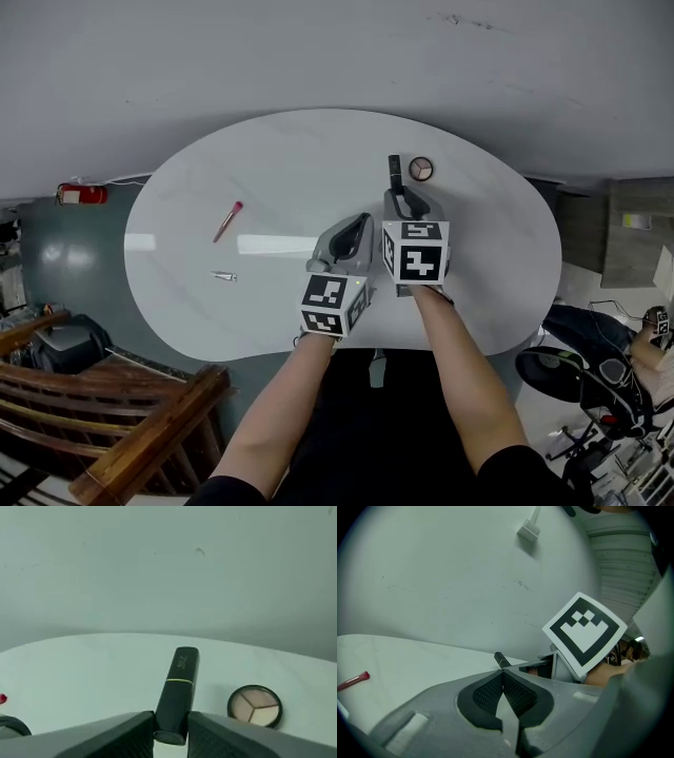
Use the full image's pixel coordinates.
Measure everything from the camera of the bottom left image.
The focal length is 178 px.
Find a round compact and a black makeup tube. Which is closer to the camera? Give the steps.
Round compact: at (256, 706), depth ≈ 14.5 cm
Black makeup tube: at (177, 687), depth ≈ 10.2 cm
Comparison: 10.2 < 14.5
Closer to the camera: black makeup tube
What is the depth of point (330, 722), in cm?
12.4
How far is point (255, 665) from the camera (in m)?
0.205
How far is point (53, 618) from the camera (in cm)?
40.2
